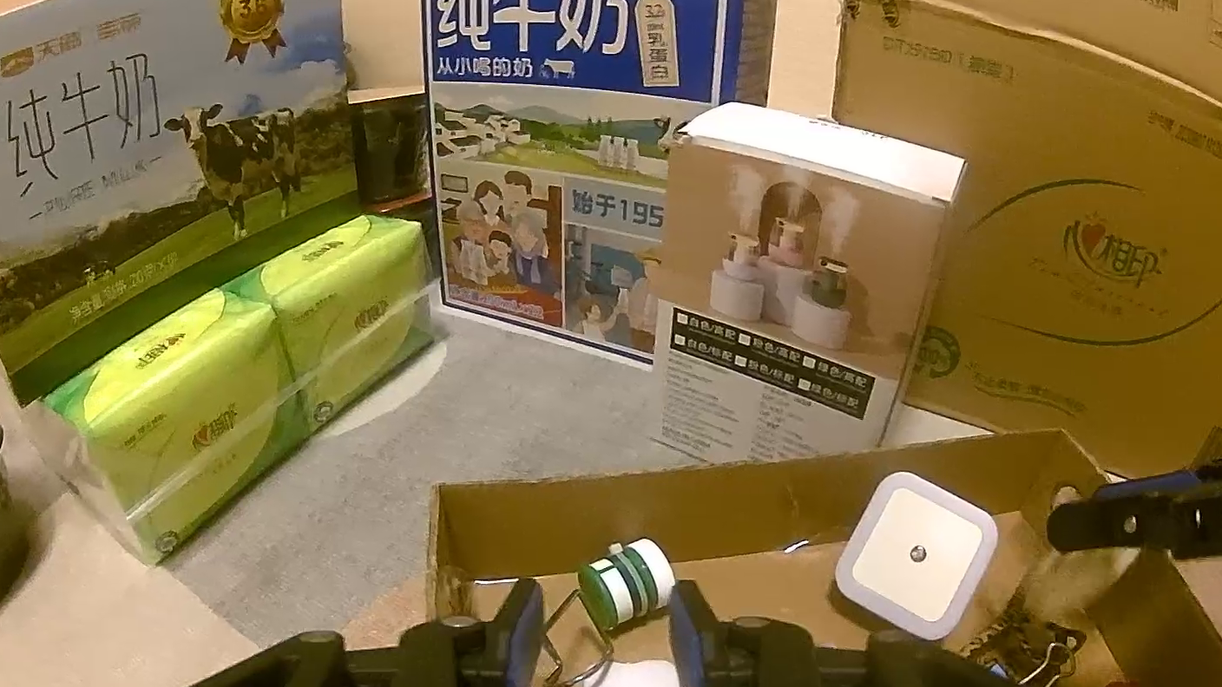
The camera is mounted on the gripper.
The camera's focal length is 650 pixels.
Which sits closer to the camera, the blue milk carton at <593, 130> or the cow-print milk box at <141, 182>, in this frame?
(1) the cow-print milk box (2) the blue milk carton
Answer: (1)
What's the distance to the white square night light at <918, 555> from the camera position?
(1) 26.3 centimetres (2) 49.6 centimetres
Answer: (1)
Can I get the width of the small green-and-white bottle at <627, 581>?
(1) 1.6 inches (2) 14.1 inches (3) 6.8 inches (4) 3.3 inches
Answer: (1)
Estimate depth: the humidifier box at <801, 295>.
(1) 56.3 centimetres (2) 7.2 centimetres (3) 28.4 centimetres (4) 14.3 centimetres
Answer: (3)
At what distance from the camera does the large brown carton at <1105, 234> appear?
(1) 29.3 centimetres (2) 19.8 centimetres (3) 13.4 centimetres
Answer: (1)
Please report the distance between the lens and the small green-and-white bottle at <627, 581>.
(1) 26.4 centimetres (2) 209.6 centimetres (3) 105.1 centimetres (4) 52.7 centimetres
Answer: (1)
